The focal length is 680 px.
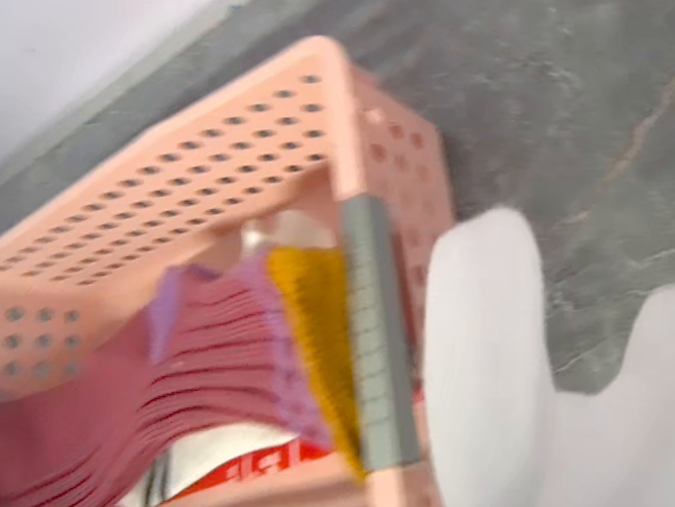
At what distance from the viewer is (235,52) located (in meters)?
0.428

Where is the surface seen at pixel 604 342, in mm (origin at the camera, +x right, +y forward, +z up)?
(102, 244, -31)

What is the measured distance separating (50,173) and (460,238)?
0.511 meters

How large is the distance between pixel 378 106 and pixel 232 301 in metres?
0.098

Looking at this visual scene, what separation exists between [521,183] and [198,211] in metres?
0.177

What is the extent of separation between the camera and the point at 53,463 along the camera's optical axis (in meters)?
0.390

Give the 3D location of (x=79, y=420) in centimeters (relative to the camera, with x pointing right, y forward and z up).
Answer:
(-12.6, 38.9, -7.7)

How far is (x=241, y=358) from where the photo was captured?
0.305m

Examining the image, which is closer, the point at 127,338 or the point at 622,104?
the point at 622,104

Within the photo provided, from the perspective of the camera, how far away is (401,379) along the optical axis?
21.3 cm

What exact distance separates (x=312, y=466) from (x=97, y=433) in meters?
0.114

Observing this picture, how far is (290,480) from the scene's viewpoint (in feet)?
1.122

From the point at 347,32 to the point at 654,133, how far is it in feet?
0.597

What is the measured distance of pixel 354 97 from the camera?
245mm

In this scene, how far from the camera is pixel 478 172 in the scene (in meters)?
0.294

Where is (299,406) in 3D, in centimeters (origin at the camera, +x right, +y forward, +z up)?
(-1.1, 27.1, -5.3)

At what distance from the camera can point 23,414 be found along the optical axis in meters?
0.403

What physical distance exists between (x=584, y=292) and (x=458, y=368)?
17.0cm

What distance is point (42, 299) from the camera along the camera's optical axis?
17.63 inches
